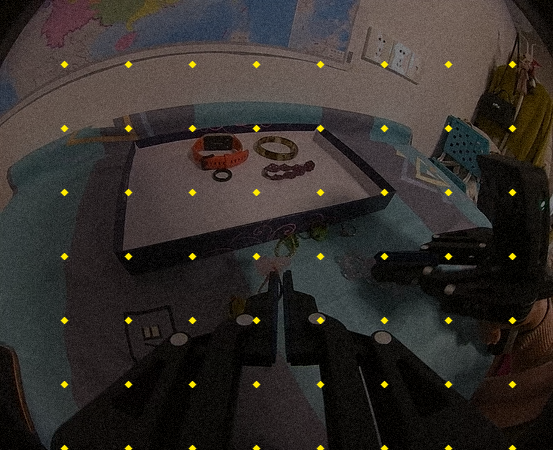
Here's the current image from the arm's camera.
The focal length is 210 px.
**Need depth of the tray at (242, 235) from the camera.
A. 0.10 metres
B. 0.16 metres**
B

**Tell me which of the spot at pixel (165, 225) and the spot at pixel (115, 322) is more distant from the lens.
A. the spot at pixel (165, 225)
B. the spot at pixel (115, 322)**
A

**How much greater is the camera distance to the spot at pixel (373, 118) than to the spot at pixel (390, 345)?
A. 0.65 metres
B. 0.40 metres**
B

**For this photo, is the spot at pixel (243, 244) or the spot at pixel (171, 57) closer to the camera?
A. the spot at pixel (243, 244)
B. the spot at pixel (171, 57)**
A

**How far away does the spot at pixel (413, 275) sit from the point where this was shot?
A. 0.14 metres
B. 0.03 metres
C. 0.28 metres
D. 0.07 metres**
A

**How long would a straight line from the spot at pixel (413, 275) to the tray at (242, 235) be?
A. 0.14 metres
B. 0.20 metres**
A

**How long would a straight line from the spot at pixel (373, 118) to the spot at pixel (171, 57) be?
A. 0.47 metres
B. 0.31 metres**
A

